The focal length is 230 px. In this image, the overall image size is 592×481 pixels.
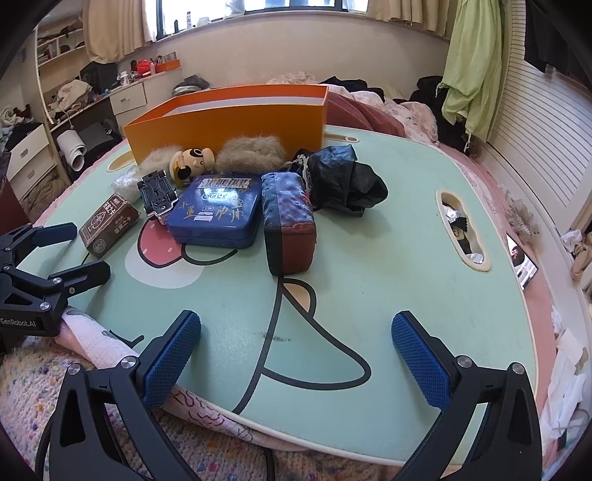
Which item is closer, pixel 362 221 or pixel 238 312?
pixel 238 312

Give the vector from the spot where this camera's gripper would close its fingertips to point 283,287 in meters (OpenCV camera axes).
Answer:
(-0.008, -0.014, 0.002)

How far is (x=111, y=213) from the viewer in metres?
0.146

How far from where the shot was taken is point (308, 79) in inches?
40.25

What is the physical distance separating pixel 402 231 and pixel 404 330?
9.0cm

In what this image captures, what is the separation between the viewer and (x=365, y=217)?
17.2 centimetres

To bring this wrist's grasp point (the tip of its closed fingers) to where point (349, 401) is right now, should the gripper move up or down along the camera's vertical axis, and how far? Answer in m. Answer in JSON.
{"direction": "down", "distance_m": 0.036}

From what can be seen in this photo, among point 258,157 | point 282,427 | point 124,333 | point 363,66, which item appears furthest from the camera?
point 363,66

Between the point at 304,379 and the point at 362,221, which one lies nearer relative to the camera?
the point at 304,379

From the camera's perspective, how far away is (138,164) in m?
0.233

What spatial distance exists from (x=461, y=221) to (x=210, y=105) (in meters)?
0.360

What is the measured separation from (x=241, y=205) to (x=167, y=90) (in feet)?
5.372

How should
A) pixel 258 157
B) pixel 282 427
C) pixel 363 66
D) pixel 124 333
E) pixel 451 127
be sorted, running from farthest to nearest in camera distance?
pixel 363 66 > pixel 451 127 > pixel 258 157 > pixel 124 333 > pixel 282 427

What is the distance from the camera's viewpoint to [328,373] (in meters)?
0.098

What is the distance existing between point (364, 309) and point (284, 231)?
63 mm

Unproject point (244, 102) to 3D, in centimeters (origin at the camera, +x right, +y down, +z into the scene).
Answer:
(-7.3, -20.9, 27.4)

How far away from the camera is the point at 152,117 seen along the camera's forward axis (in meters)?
0.236

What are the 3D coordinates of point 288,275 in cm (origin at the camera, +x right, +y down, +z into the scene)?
(-0.4, 1.6, 13.6)

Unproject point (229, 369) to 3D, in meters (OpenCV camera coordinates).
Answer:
(-0.032, 0.060, 0.099)

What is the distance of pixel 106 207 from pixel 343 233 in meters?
0.206

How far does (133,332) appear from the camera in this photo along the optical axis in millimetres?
107

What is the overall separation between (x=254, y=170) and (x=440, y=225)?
162 millimetres

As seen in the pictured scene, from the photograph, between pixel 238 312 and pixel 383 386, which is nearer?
pixel 383 386

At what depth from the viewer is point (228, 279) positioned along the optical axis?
5.30 inches

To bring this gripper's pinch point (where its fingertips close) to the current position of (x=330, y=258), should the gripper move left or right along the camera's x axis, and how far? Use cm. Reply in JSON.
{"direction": "right", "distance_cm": 2.2}

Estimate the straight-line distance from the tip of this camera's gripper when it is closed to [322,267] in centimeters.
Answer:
3.2

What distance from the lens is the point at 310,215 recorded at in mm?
113
